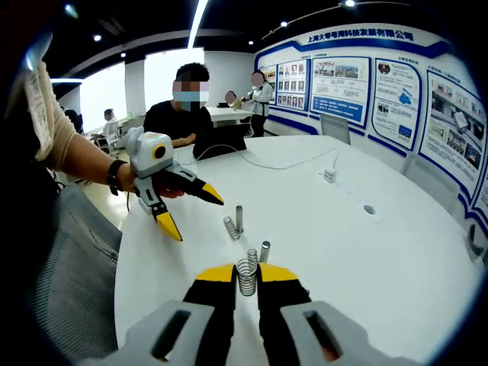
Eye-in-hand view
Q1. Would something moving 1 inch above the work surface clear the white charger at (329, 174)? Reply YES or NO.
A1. NO.

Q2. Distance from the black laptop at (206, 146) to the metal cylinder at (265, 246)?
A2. About 19.5 inches.

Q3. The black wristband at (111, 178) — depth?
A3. About 9.2 inches.

